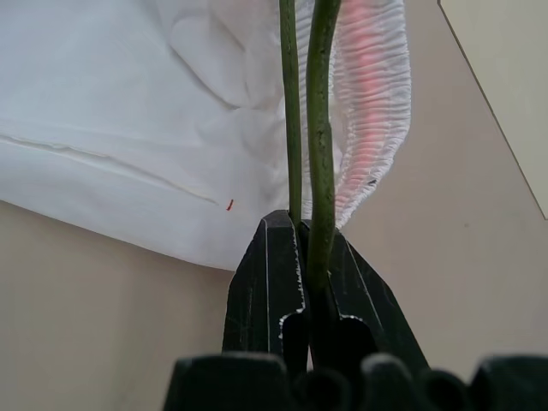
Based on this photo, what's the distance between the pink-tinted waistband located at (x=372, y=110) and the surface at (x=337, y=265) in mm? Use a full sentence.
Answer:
A straight line from the pink-tinted waistband located at (x=372, y=110) to the surface at (x=337, y=265) would be 65 millimeters long.
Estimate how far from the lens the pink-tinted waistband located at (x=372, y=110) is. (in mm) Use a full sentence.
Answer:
In camera coordinates, the pink-tinted waistband located at (x=372, y=110) has a depth of 111 millimeters.
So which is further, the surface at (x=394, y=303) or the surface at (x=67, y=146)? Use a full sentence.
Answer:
Seen from the camera, of the surface at (x=394, y=303) and the surface at (x=67, y=146) the further one is the surface at (x=67, y=146).
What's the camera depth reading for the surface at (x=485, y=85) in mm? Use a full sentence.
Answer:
The estimated depth of the surface at (x=485, y=85) from the camera is 274 millimeters.
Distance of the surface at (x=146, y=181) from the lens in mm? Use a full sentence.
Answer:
The surface at (x=146, y=181) has a depth from the camera of 161 millimeters.
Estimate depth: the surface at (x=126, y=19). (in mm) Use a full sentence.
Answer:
From where the picture was taken, the surface at (x=126, y=19) is about 179 millimeters away.
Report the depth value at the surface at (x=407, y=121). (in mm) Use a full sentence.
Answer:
The surface at (x=407, y=121) lies at roughly 110 millimeters from the camera.
